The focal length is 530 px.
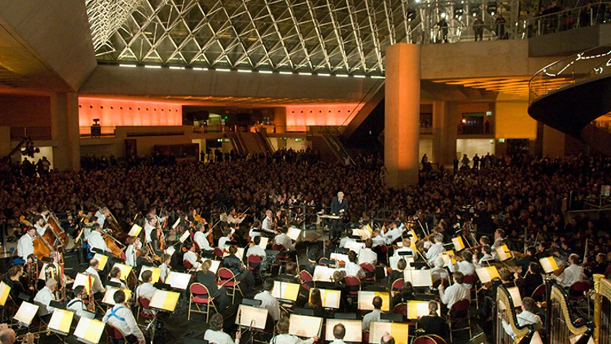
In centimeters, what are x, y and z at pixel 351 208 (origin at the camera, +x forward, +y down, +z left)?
(1891, 131, -163)

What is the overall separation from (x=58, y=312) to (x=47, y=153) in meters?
29.9

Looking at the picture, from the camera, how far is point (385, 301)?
8.86 metres

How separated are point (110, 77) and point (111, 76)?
127 mm

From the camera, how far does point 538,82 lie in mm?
18344

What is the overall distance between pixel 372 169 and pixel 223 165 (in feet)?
28.2

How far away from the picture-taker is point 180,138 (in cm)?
4481

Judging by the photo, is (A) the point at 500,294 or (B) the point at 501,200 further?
(B) the point at 501,200

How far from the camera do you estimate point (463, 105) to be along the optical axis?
4700 centimetres

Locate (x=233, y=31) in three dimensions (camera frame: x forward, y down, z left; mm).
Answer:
(40250, -10698, 5470)

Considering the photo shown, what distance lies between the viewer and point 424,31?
976 inches

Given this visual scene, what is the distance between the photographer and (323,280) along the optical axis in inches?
417

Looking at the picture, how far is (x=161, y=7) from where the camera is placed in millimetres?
36438

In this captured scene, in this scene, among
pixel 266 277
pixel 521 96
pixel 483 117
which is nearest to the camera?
pixel 266 277

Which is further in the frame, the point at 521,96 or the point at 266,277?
the point at 521,96

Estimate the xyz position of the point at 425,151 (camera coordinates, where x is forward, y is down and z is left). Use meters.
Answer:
(48.84, -1.86, -11.06)

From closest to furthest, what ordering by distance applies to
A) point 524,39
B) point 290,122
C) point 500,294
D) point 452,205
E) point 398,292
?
1. point 500,294
2. point 398,292
3. point 452,205
4. point 524,39
5. point 290,122

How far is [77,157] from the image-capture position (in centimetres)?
3225

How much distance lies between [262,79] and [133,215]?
2587 centimetres

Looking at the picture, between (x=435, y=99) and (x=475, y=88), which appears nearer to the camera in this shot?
(x=475, y=88)

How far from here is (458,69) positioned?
2342 cm

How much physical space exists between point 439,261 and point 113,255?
778cm

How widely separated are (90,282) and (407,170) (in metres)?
17.9
